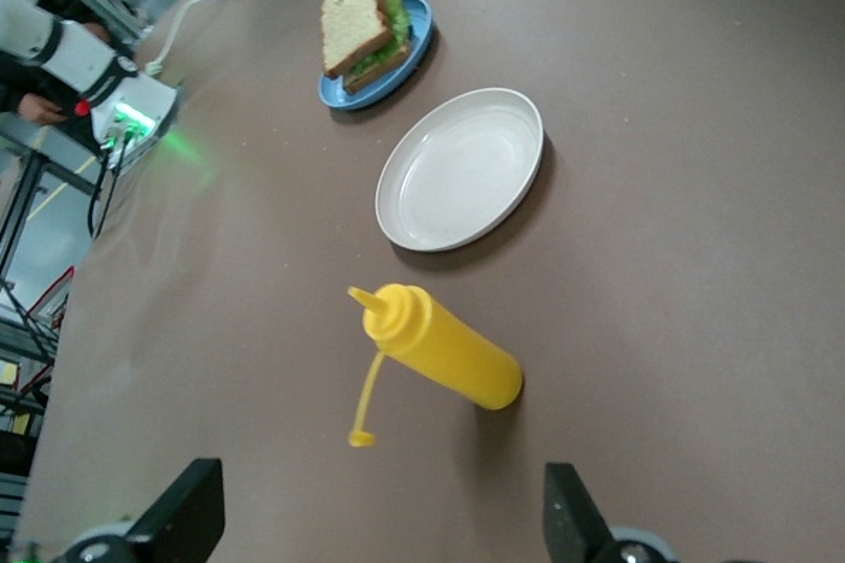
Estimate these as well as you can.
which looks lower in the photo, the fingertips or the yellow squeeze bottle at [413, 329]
The fingertips.
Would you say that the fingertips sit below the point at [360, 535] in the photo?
No.
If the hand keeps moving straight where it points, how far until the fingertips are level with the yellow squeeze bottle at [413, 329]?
166 millimetres.
